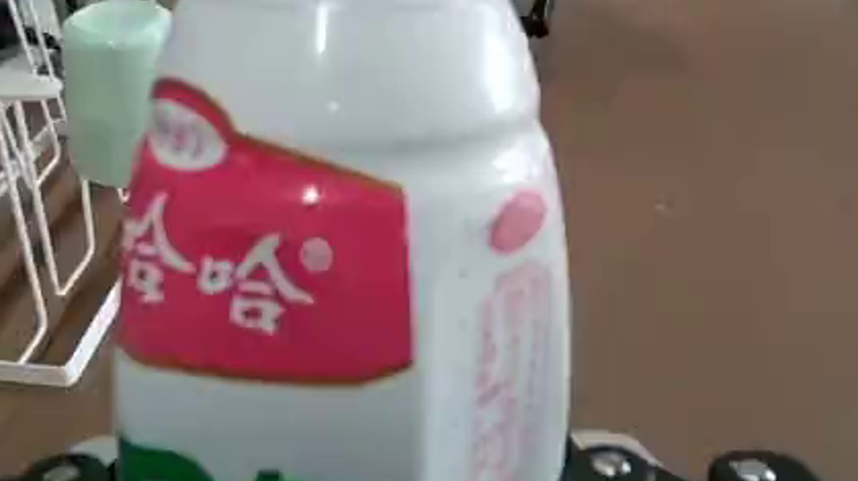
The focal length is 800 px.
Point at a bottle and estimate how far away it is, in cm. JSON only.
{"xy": [340, 334], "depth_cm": 8.0}
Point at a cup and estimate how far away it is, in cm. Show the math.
Location: (113, 37)
Opposite edges: (80, 175), (123, 0)
Size in pixels = √((123 − 80)² + (175 − 0)²) = 180 px
Actual size ≈ 9.8 cm
Depth = focal length × actual size / size in pixels = 800 × 9.8 / 180 = 43.6 cm
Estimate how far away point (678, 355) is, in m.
0.433
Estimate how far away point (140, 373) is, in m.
0.086
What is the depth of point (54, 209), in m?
0.532
